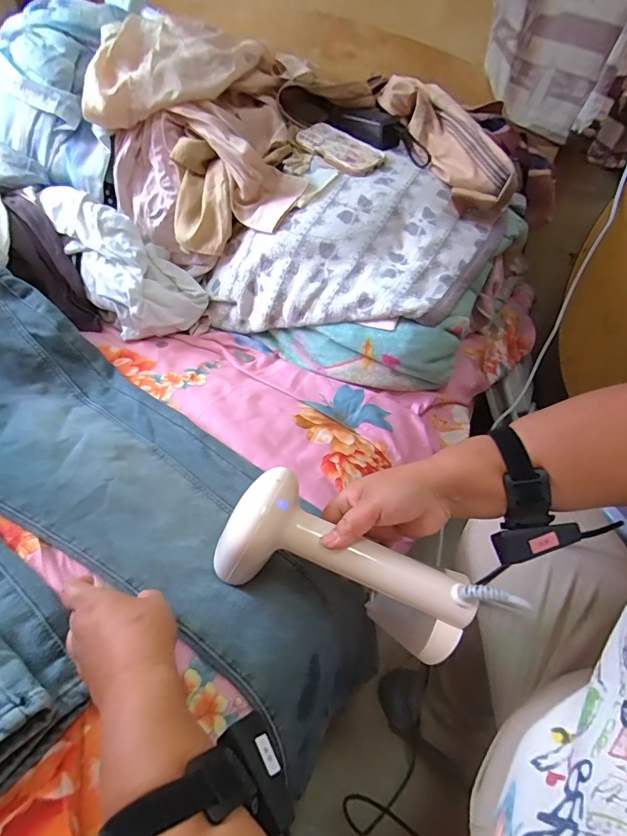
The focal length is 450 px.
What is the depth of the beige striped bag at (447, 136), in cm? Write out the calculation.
Edge pixels: (394, 74), (499, 212)
True span ≈ 29.8 cm
Apparent span = √((499 − 394)² + (212 − 74)²) = 173 px
Depth = focal length × true span / apparent span = 450 × 29.8 / 173 = 77.5 cm
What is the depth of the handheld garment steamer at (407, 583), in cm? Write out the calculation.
Edge pixels: (213, 558), (527, 611)
True span ≈ 29.4 cm
Apparent span = √((527 − 213)² + (611 − 558)²) = 318 px
Depth = focal length × true span / apparent span = 450 × 29.4 / 318 = 41.6 cm
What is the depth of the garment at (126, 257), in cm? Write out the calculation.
Edge pixels: (42, 189), (184, 331)
True span ≈ 33.5 cm
Apparent span = √((184 − 42)² + (331 − 189)²) = 201 px
Depth = focal length × true span / apparent span = 450 × 33.5 / 201 = 75.0 cm
